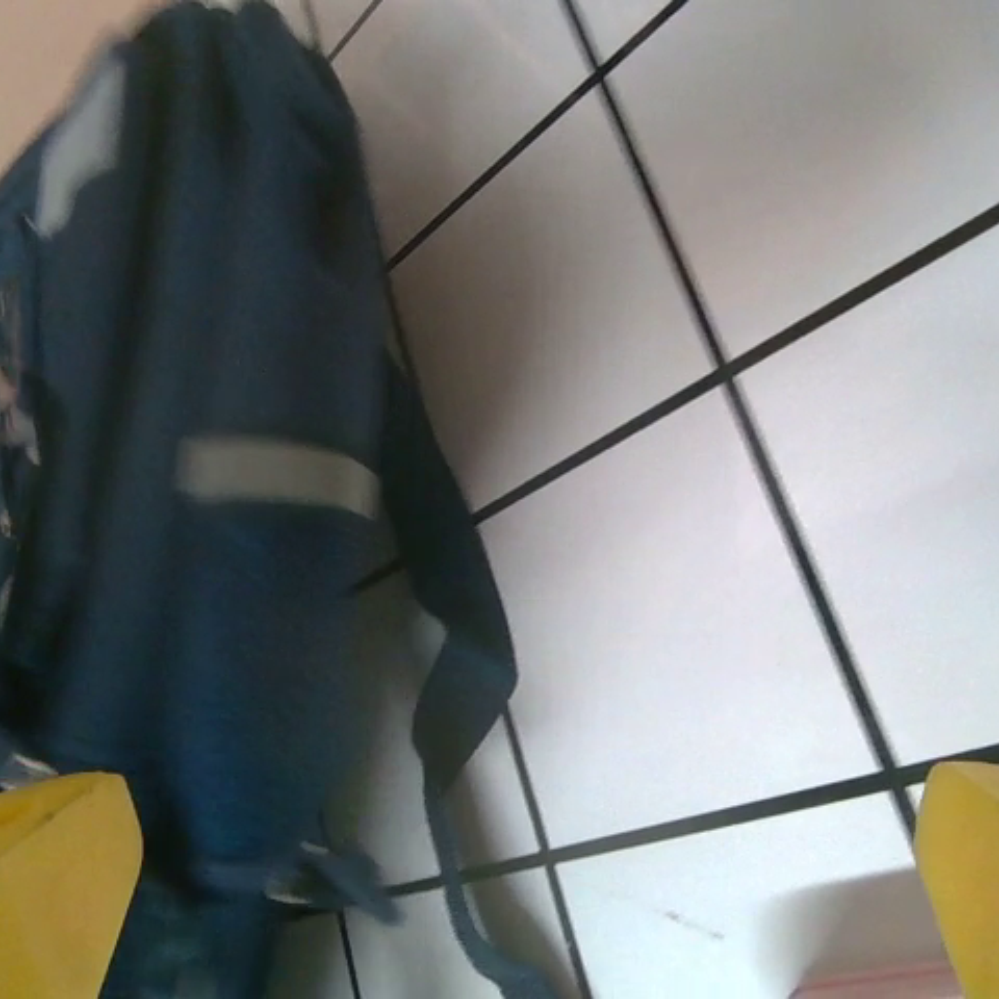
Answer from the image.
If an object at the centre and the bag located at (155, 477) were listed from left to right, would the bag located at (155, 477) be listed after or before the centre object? before
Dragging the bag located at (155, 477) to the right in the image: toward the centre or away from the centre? toward the centre
